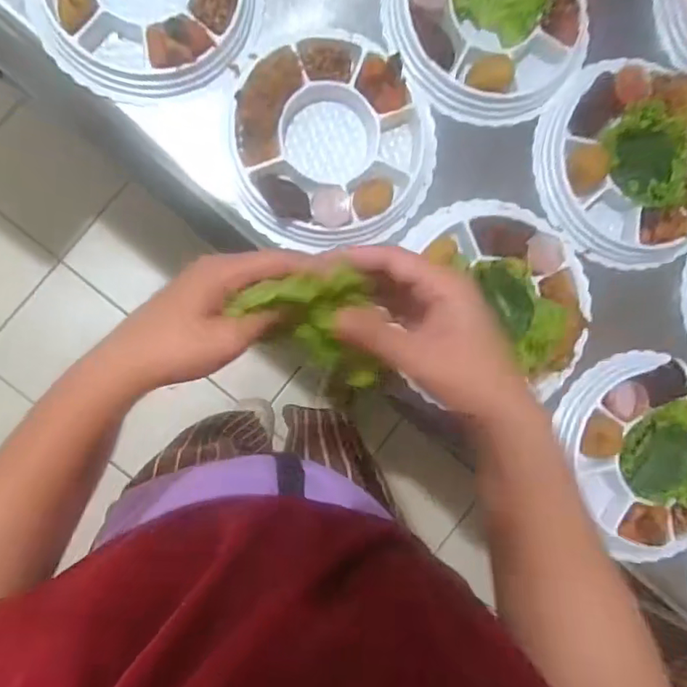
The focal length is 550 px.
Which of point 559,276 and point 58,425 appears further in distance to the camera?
point 559,276

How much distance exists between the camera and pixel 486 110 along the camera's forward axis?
62.8 centimetres

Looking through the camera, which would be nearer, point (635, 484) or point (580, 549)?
point (580, 549)

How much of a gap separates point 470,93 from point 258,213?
0.26 meters

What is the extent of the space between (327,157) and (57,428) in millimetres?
423

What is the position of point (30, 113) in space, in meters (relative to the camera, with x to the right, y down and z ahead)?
(-0.702, -0.511, 1.214)

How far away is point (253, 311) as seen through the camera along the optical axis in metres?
0.30

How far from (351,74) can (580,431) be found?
0.45 metres

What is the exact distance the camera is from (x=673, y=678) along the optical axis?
4.296 ft

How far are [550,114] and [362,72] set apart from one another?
0.699 ft

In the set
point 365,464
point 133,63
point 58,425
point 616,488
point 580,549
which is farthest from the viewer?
point 365,464

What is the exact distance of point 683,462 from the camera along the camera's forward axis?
626 millimetres

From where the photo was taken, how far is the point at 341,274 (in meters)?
0.32

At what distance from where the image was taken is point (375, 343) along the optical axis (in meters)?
0.30

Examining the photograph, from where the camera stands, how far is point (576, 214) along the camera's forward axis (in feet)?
2.06

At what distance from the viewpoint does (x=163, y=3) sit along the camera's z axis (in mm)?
568

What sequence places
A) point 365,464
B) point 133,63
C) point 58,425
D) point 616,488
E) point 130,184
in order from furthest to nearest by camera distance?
point 130,184
point 365,464
point 616,488
point 133,63
point 58,425

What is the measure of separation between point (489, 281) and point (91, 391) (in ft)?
1.48

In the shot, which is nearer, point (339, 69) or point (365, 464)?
point (339, 69)

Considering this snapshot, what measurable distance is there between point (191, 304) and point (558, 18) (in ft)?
1.84

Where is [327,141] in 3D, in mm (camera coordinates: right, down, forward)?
(-20, -212, 600)

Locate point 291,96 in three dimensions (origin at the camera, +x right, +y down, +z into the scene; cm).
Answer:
(-5.4, -24.4, 56.4)

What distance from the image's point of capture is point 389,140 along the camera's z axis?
60.9 cm
